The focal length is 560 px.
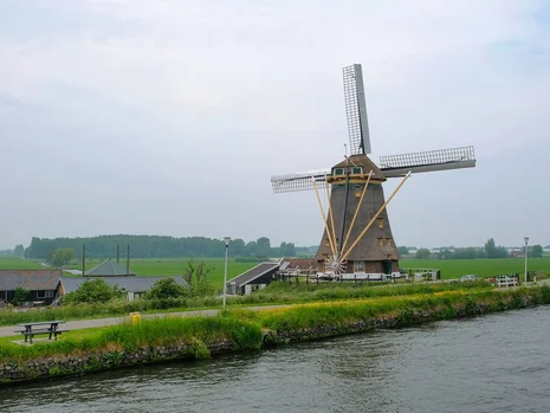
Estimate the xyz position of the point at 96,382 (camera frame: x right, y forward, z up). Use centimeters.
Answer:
(-514, 1657, -509)

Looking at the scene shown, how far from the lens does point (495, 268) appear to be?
7751 centimetres

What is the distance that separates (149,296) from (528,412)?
20.5 m

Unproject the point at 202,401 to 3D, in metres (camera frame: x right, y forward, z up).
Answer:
(-1.86, 14.71, -5.05)

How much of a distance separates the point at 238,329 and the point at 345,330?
563 centimetres

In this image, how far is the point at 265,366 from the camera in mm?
18647

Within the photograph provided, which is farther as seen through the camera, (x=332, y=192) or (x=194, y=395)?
(x=332, y=192)

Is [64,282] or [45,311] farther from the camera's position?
[64,282]

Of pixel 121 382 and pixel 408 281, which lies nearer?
pixel 121 382

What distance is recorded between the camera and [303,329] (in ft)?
76.3

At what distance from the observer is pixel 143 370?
1799 cm

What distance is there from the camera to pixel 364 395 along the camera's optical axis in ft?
49.4

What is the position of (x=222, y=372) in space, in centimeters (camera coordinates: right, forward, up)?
(-163, 1787, -521)

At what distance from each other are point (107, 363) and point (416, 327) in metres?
14.5

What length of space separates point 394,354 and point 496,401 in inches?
223

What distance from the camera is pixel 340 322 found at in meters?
24.6

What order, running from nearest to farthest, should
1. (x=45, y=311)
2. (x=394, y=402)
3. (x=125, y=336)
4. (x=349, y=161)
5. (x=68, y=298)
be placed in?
1. (x=394, y=402)
2. (x=125, y=336)
3. (x=45, y=311)
4. (x=68, y=298)
5. (x=349, y=161)

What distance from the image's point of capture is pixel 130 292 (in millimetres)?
42202

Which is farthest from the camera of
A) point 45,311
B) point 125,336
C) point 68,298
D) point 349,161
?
point 349,161

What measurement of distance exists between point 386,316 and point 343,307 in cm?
243

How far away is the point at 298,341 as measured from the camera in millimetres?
22964

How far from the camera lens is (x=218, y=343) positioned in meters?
20.7

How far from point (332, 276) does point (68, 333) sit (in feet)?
70.8
